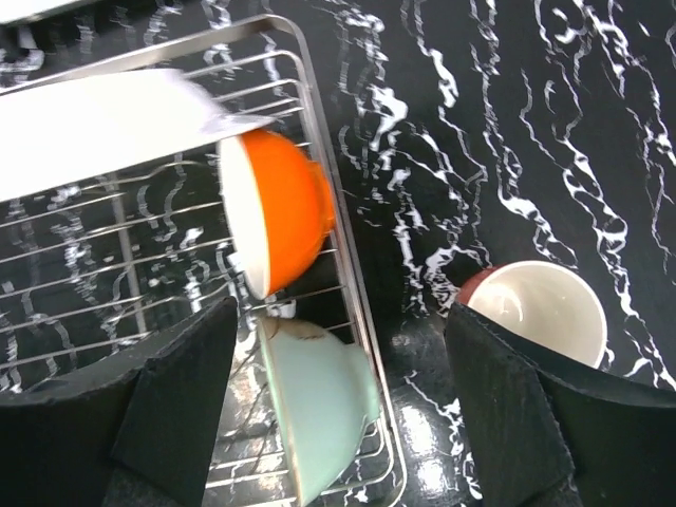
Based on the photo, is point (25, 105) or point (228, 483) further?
point (228, 483)

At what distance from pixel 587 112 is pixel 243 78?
0.984 feet

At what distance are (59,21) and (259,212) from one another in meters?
0.343

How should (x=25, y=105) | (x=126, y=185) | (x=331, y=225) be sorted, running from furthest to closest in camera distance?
1. (x=126, y=185)
2. (x=331, y=225)
3. (x=25, y=105)

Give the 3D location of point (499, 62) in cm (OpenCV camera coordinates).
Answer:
(13.5, -16.8, 35.3)

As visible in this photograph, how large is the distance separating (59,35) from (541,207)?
47.0cm

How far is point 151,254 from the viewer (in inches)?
14.61

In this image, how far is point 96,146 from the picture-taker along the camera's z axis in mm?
176

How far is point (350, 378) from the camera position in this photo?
248mm

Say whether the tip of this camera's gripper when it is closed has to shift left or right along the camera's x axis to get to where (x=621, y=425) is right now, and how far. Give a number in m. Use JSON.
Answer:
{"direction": "right", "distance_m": 0.038}

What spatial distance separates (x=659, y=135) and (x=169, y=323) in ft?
1.463

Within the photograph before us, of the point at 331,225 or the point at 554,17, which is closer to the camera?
the point at 331,225

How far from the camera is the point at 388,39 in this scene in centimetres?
36.3

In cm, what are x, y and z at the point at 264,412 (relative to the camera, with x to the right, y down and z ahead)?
(-6.7, 13.3, 35.5)

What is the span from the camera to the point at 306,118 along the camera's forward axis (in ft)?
1.171

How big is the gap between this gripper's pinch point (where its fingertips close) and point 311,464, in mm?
114

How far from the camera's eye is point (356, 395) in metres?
0.247

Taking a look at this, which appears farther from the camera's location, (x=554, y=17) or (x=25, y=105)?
(x=554, y=17)

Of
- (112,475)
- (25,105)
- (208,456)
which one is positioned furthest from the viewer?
(25,105)

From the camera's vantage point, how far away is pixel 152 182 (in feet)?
1.229

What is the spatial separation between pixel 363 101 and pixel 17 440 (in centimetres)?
35.4

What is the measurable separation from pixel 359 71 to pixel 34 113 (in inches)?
10.20

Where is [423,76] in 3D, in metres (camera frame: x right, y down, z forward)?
(0.070, -0.158, 0.358)

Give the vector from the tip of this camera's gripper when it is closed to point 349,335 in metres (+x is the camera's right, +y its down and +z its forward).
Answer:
(0.008, 0.046, 0.203)

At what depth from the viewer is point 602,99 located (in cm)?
34.3

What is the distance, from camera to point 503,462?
9.3cm

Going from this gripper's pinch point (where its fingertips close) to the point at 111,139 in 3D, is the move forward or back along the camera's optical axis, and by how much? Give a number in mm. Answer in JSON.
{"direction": "forward", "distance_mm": 29}
